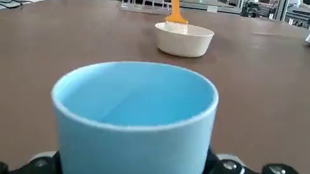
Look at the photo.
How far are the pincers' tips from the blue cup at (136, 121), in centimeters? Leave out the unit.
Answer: 2.1
